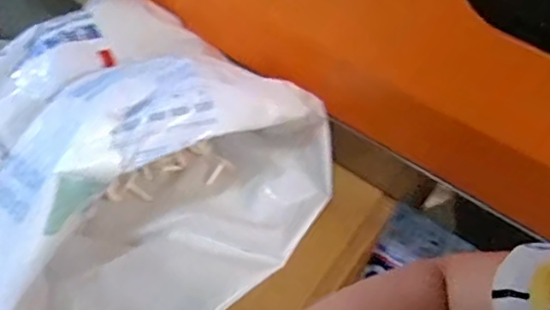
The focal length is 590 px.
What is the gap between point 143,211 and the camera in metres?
0.742

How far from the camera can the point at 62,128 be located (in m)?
0.529

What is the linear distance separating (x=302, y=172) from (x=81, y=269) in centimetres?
28.9

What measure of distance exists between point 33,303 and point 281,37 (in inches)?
15.57

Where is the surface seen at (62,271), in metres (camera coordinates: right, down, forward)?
(-0.234, 0.128, 0.632)

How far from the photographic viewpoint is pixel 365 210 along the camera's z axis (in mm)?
796

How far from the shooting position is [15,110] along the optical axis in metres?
0.624

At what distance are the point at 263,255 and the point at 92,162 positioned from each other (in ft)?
0.868

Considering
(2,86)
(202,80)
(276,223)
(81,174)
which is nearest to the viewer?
(81,174)

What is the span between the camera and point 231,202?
75.8 centimetres

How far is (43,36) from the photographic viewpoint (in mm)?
673

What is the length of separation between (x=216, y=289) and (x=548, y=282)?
16.60 inches

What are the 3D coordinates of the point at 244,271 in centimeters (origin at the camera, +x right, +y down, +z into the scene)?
(-3.7, 13.8, 69.7)

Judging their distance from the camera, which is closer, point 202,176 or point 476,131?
point 476,131

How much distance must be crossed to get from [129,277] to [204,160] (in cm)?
19.7

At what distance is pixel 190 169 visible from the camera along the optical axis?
77.6 centimetres

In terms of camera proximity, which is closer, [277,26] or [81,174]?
[81,174]

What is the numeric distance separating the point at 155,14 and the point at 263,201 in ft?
0.911

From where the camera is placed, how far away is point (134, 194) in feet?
2.476

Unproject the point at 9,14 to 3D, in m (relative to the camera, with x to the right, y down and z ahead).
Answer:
(-0.630, -0.332, 1.364)

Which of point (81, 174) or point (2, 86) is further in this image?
point (2, 86)

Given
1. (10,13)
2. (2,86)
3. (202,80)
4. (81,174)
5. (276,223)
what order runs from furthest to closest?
1. (10,13)
2. (276,223)
3. (2,86)
4. (202,80)
5. (81,174)

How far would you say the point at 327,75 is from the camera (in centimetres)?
69.4
